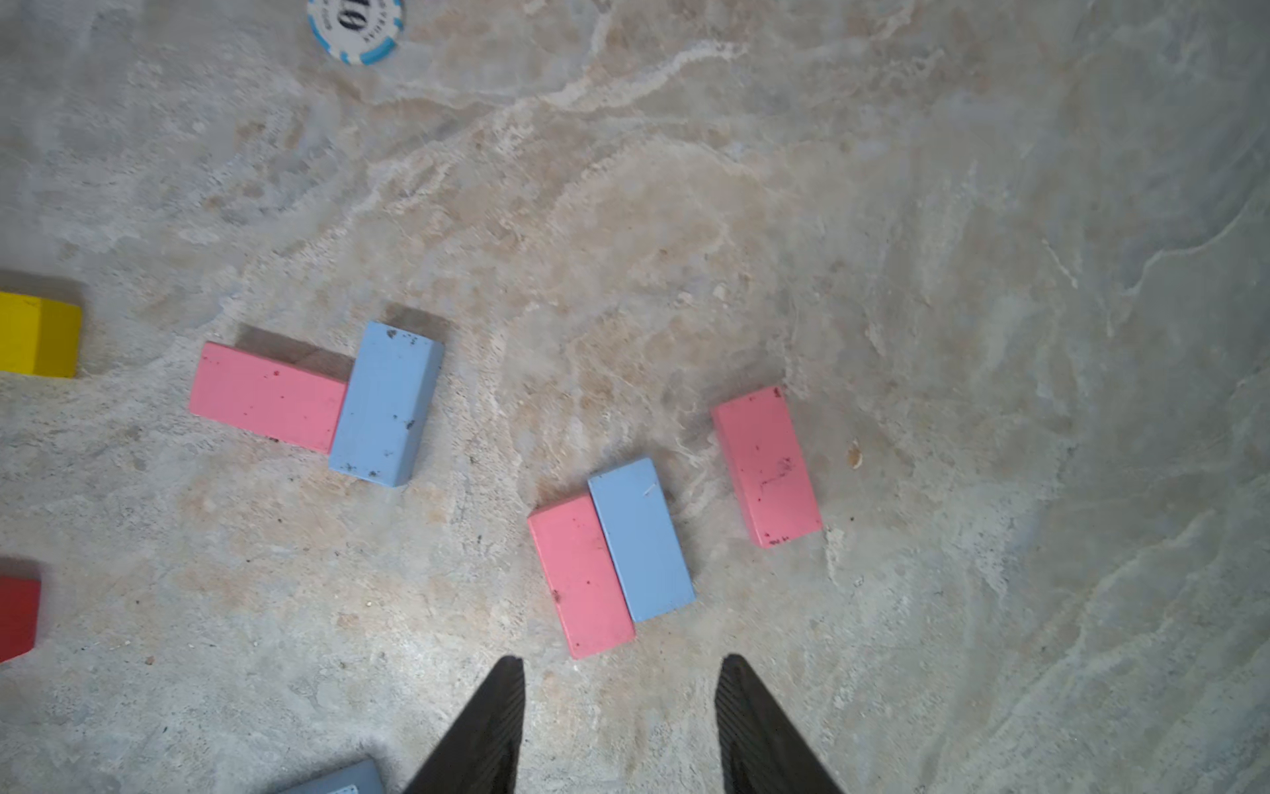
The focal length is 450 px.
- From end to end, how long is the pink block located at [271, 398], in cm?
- 6.1 cm
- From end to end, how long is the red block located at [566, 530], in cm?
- 6.1 cm
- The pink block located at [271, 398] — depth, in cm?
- 18.5 cm
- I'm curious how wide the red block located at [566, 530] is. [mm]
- 28 mm
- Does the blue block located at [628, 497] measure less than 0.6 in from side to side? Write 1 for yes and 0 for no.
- 0
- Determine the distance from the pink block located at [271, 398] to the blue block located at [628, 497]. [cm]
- 15.3 cm
